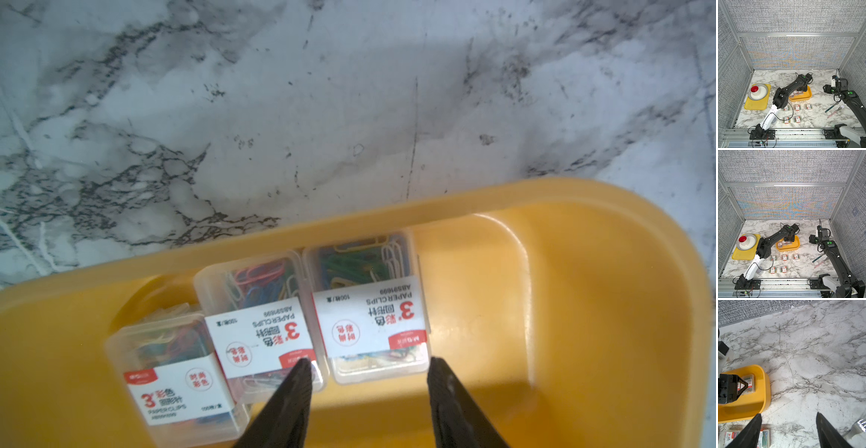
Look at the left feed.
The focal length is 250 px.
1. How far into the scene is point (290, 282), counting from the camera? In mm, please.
114 mm
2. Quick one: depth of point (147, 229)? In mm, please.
132 mm
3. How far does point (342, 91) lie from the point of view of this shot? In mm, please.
113 mm
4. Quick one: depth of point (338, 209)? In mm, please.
127 mm
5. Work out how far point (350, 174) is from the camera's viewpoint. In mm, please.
122 mm
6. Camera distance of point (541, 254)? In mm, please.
122 mm
